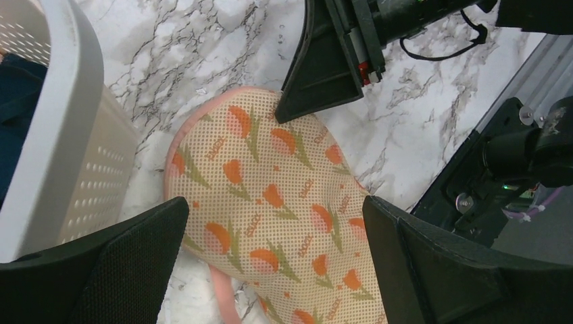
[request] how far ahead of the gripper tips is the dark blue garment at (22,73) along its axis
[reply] 9.2 centimeters
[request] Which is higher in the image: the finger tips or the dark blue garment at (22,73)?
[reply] the dark blue garment at (22,73)
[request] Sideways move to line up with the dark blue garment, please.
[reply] 17.1 centimeters to the left
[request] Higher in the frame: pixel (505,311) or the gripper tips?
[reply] the gripper tips
